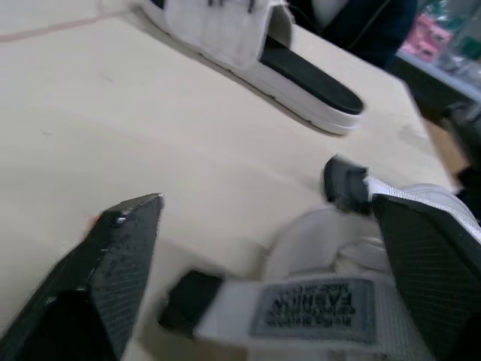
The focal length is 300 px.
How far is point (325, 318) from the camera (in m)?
0.074
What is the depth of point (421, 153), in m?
0.355
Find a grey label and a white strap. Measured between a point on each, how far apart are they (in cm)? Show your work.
Grey label: pixel (321, 308), depth ≈ 7.6 cm
White strap: pixel (229, 33), depth ≈ 27.6 cm
Gap in the image plane ≈ 17.4 cm
Depth gap = 27.6 - 7.6 = 20.0 cm
Distance = √(gap in the image plane² + depth gap²) = √(17.4² + 20.0²) = 26.5 cm
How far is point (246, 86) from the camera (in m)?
0.290
